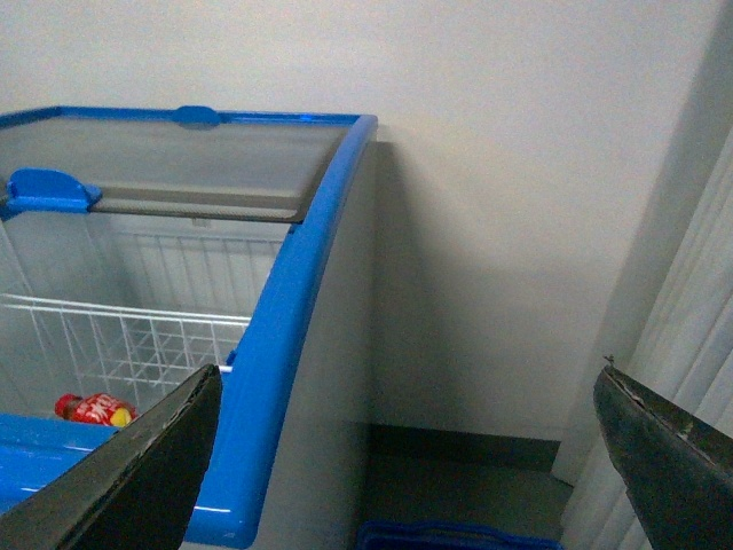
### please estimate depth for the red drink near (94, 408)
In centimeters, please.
62.1 cm

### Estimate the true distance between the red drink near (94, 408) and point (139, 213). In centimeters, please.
33.7 cm

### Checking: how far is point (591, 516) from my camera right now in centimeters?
77.7 cm

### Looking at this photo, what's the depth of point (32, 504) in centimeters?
6.2 cm

